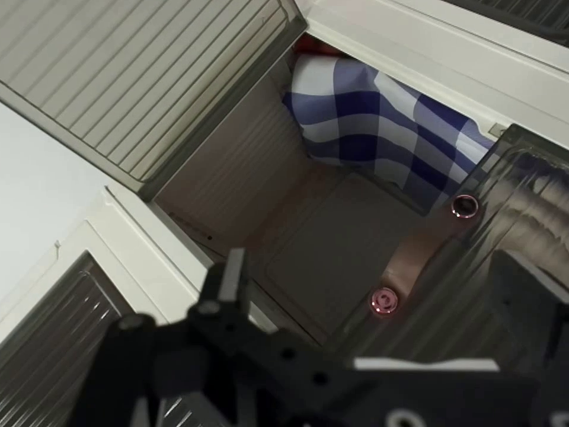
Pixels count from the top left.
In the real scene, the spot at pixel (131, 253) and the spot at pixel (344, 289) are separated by 31.5 centimeters, point to point.
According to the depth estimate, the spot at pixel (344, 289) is 57.5 centimeters from the camera.
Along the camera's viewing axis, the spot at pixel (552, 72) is 28.0 centimeters out.
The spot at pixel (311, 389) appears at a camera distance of 8.2 centimeters.
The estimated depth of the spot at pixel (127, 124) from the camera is 32.6 centimeters.
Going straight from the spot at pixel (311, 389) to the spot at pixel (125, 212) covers 30.8 centimeters.
